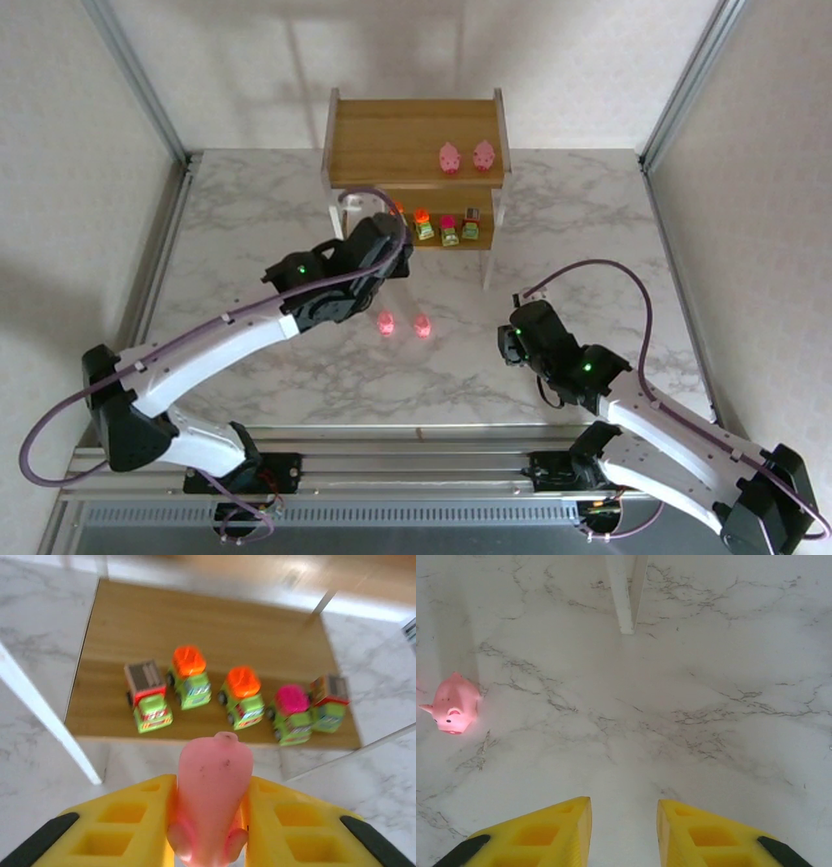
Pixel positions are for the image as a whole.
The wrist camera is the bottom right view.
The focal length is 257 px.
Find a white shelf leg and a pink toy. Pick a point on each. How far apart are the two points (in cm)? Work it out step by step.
White shelf leg: at (625, 594), depth ≈ 18.2 cm
Pink toy: at (454, 705), depth ≈ 20.3 cm
Difference across the image ≈ 15.8 cm
Depth difference = 20.3 - 18.2 = 2.1 cm
Straight-line distance = sqrt(difference across the image^2 + depth difference^2) = sqrt(15.8^2 + 2.1^2) = 15.9 cm
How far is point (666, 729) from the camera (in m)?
0.20
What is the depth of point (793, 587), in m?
0.23
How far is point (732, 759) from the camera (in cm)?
19.0
